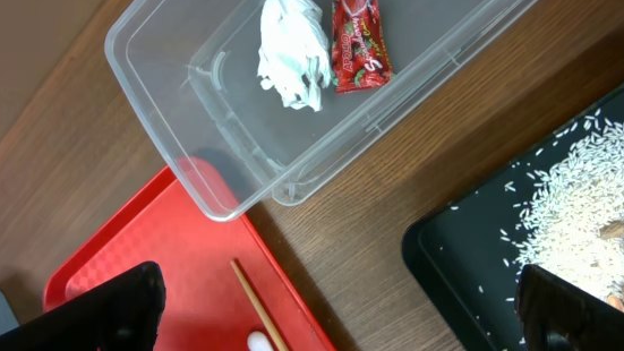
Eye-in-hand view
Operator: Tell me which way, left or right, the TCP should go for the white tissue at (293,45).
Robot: Left
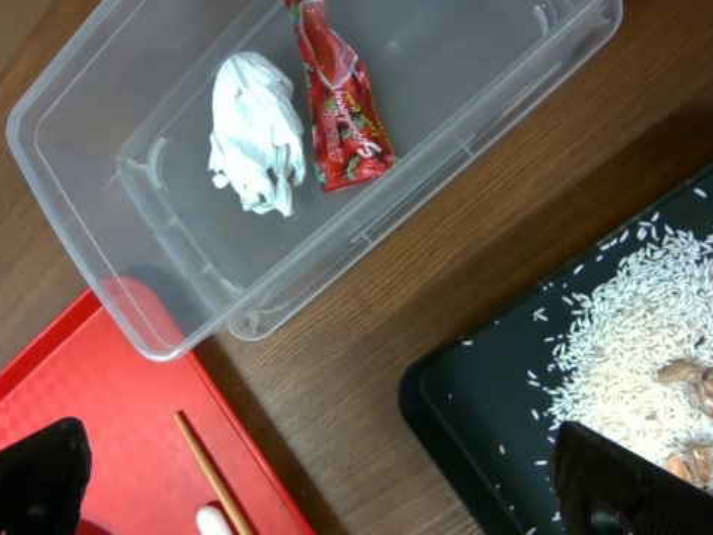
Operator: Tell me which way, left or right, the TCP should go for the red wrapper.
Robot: Right
